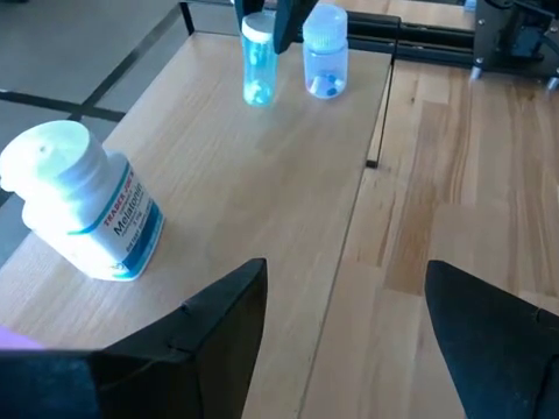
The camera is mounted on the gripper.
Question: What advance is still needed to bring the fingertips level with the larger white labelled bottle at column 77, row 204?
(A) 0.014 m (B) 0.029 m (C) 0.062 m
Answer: (C)

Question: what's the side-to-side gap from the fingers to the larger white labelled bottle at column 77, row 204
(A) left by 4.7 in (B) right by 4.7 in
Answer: (A)

